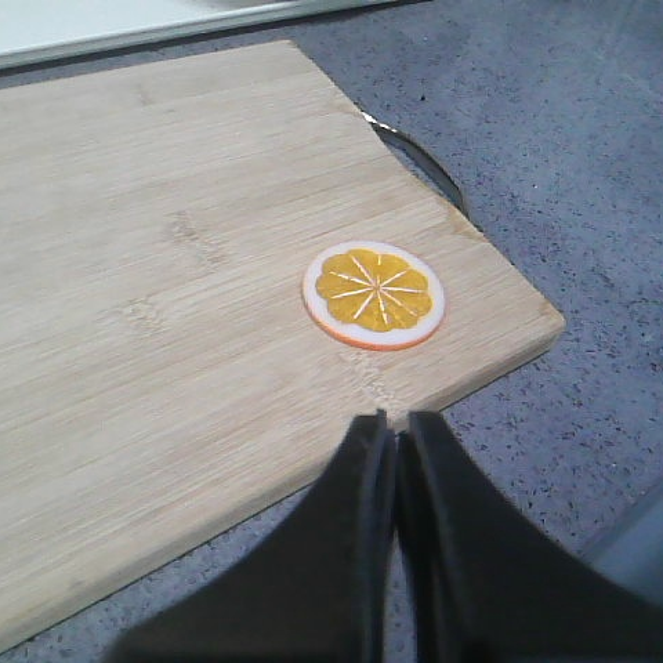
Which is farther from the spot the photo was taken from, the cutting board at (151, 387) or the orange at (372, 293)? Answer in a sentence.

As for the cutting board at (151, 387) and the orange at (372, 293), the farther away is the orange.

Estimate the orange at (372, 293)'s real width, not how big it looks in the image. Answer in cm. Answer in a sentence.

The width of the orange at (372, 293) is 5.8 centimeters.

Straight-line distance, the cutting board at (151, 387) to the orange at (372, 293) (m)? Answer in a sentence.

Going straight from the cutting board at (151, 387) to the orange at (372, 293) covers 0.090 meters.

